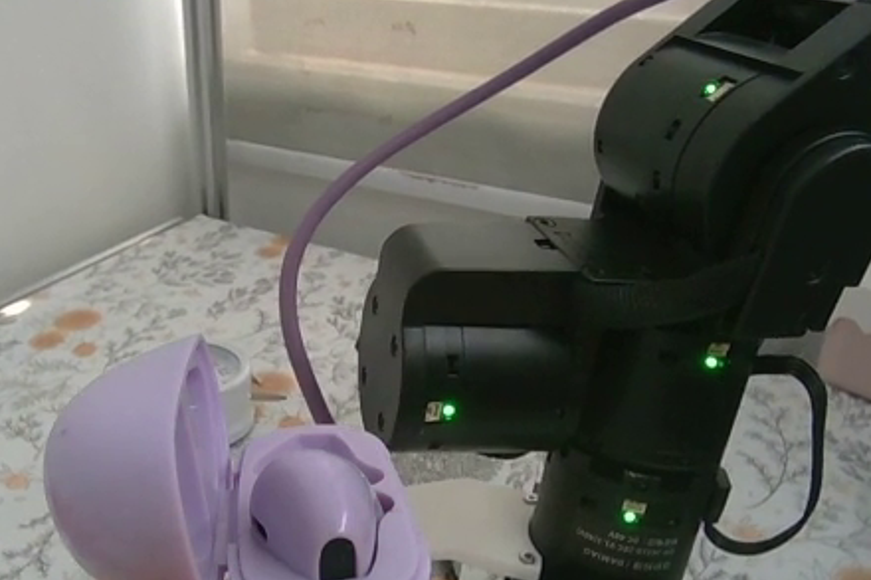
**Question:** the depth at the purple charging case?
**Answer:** about 6.8 cm

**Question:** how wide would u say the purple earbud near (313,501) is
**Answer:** about 1.3 cm

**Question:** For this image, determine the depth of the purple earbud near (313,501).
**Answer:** about 7.6 cm

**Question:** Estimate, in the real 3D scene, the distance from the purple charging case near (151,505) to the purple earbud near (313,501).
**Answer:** about 1.6 cm

